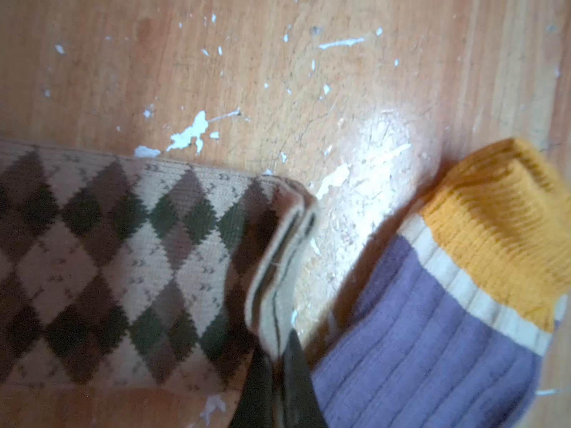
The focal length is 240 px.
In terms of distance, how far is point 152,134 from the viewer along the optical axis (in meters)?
0.10

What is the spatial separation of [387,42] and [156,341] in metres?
0.15

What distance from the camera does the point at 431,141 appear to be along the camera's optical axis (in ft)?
0.37

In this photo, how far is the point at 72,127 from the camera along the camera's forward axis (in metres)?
0.09

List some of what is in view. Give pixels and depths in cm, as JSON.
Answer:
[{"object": "beige argyle sock", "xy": [74, 240], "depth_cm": 8.4}]

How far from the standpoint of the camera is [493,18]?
0.12 m

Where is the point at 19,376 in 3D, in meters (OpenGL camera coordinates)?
(-0.098, -0.056, -0.085)

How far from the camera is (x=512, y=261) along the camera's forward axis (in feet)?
0.36

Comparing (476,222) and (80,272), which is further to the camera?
(476,222)

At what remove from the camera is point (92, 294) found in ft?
0.28

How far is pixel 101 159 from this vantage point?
0.08 m

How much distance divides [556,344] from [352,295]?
4.36 inches

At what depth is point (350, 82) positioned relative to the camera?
107mm

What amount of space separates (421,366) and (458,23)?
0.478 feet

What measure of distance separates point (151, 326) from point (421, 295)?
110 millimetres

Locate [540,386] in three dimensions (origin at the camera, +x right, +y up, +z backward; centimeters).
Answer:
(12.8, -8.1, -13.0)

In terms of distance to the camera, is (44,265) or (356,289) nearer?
(44,265)

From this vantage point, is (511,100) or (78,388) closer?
(78,388)
